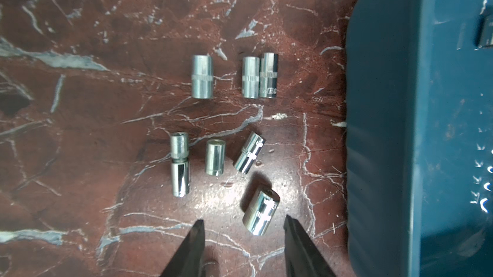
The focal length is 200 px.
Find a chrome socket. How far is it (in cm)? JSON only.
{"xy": [253, 145], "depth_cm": 12.8}
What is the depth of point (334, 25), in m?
0.138
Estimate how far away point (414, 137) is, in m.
0.082
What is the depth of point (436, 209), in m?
0.173
